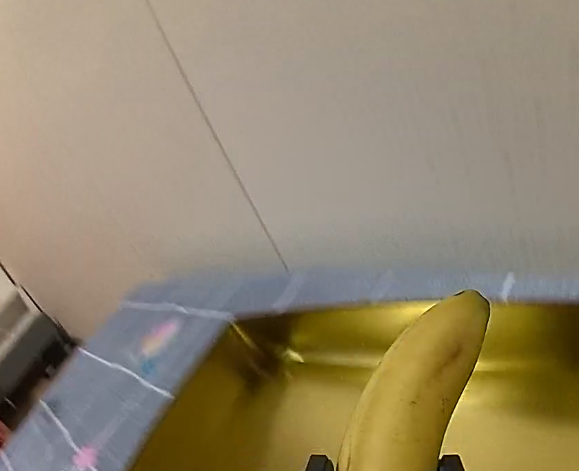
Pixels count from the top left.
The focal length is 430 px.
Q: For this image, determine the depth of the surface at <274, 346>. Answer in centimetres. Return JSON.
A: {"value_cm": 32.6}
Q: For this image, determine the depth of the banana at <407, 444>. Answer in centimetres. Return JSON.
A: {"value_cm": 10.4}
Q: For this image, determine the depth of the surface at <125, 336>. Answer in centimetres. Return JSON.
A: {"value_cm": 55.8}
Q: For this image, determine the depth of the surface at <320, 249>. Answer in centimetres. Return JSON.
A: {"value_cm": 48.0}
Q: For this image, determine the depth of the surface at <242, 125>. Answer in centimetres. Return JSON.
A: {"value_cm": 44.1}
Q: For this image, determine the depth of the surface at <565, 148>. Answer in centimetres. Return JSON.
A: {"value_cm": 25.5}
